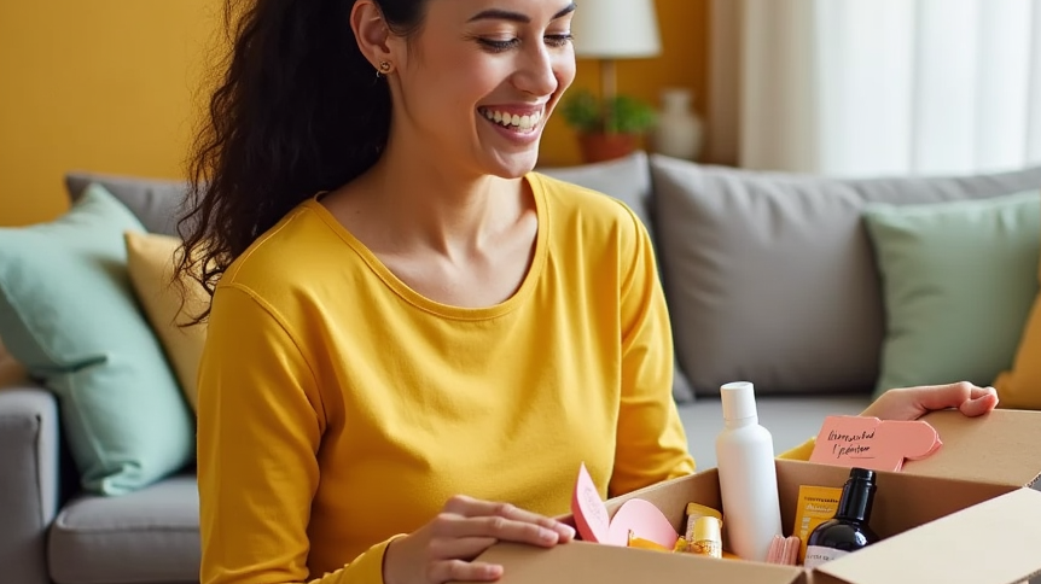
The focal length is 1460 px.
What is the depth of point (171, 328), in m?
2.510
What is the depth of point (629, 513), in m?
0.999
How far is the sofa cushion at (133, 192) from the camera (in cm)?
288.5
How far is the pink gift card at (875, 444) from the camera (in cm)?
109.7
